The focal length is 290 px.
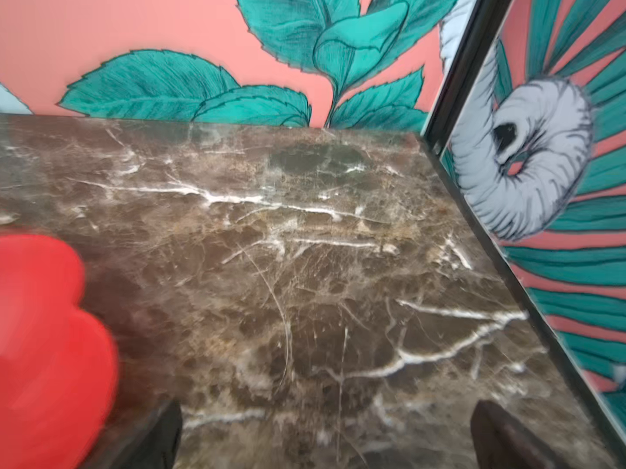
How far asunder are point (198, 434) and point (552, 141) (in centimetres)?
40.7

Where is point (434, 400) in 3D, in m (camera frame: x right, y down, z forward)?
(0.086, 0.109, 0.198)

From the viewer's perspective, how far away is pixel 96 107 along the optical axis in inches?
15.53

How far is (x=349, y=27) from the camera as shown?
366 millimetres

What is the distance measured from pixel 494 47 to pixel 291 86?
0.270m

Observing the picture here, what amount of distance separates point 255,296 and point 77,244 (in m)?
0.158

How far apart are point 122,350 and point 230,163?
21.1 centimetres

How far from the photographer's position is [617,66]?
0.248 meters

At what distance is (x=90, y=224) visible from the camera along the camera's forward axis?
0.270 metres

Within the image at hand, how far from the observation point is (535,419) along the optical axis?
196 mm

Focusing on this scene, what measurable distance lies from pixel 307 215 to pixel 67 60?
1.082ft

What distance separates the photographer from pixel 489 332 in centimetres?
23.6

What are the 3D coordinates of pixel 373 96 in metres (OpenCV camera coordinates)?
(0.090, -0.187, 0.430)

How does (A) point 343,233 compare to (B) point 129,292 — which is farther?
(A) point 343,233

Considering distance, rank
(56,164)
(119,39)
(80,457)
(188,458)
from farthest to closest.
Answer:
(119,39) > (56,164) > (188,458) > (80,457)

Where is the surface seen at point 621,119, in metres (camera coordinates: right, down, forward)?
(0.268, -0.094, 0.246)

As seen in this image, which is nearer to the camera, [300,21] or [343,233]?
[343,233]

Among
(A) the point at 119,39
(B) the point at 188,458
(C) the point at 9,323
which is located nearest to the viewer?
(B) the point at 188,458

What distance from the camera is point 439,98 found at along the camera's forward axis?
44.0 cm

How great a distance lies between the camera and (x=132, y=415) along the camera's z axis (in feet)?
0.589

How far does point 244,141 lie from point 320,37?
0.153 meters

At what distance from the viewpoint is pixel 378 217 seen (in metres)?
0.311

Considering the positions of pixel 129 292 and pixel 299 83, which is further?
pixel 299 83
